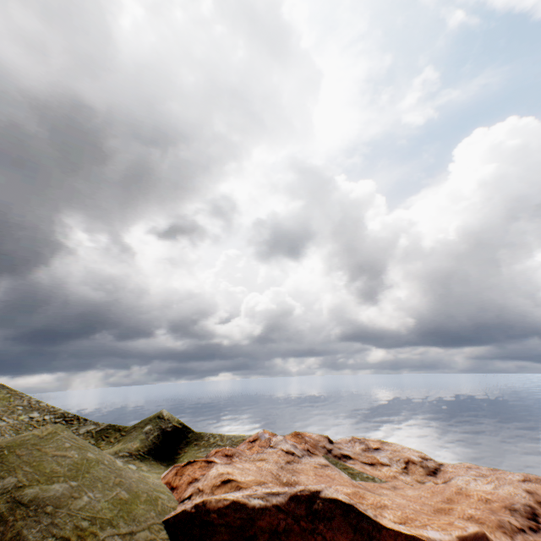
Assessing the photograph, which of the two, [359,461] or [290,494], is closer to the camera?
[290,494]

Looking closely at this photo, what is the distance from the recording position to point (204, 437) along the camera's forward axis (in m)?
34.4

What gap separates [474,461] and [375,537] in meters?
72.9

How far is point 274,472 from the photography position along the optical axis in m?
22.6

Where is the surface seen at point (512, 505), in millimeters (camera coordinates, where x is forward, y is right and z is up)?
(24703, 22117, -21499)

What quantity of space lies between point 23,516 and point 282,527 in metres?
13.0

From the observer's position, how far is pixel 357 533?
1565 cm

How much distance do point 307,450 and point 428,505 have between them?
11.7 meters

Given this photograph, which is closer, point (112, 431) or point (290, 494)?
point (290, 494)

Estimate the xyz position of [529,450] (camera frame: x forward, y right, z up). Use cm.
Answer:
(7100, 6800, -4737)

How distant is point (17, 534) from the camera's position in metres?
11.5

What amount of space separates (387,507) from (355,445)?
62.4 feet

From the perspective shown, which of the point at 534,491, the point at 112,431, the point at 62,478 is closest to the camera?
the point at 62,478

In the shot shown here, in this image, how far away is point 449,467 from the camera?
120 feet

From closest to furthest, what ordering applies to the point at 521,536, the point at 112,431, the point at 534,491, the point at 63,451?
the point at 63,451 < the point at 521,536 < the point at 534,491 < the point at 112,431

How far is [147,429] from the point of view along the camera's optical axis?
3388cm

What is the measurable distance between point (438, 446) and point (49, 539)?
93.5 meters

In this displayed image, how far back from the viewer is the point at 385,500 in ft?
67.3

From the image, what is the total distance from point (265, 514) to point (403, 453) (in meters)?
30.1

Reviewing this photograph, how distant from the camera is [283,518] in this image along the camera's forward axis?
16109 millimetres

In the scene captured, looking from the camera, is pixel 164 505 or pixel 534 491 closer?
pixel 164 505

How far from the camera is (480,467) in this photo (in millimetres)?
39188

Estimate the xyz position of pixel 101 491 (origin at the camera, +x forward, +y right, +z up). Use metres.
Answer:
(15.23, -9.50, -12.45)
